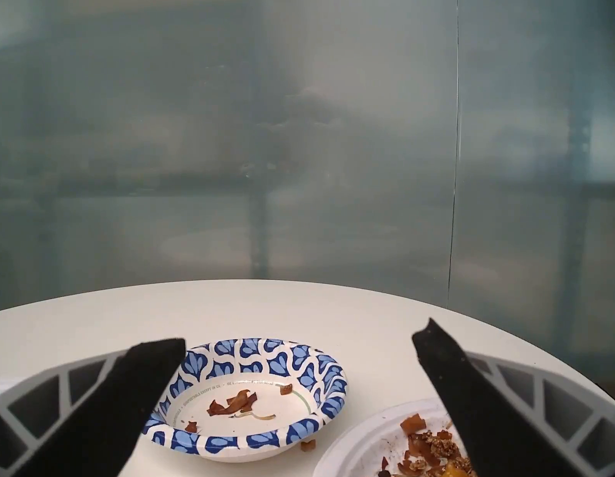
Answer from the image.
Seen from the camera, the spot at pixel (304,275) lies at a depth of 876 millimetres.
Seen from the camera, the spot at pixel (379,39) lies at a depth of 776 millimetres.
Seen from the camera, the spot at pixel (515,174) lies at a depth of 798 millimetres.
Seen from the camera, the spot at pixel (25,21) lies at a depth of 827 millimetres.
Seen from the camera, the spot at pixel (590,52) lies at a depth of 737 millimetres.
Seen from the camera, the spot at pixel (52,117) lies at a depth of 862 millimetres.
